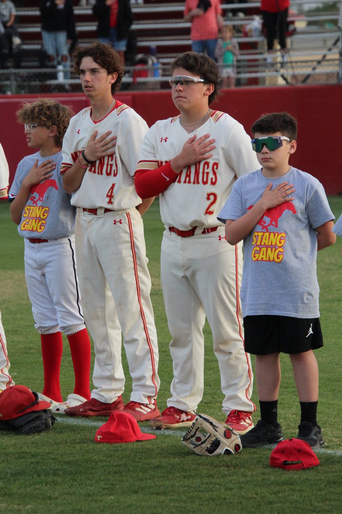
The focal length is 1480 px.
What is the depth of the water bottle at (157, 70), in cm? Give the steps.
Edge pixels: (156, 61), (157, 77)
Physical size ≈ 35.2 cm
Apparent size = √((157 - 156)² + (77 - 61)²) = 16 px
Distance = focal length × physical size / apparent size = 1480 × 35.2 / 16 = 3256.0 cm
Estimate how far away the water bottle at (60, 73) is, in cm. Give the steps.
Edge pixels: (59, 64), (60, 82)
Physical size ≈ 39.1 cm
Apparent size = √((60 - 59)² + (82 - 64)²) = 18 px
Distance = focal length × physical size / apparent size = 1480 × 39.1 / 18 = 3214.9 cm
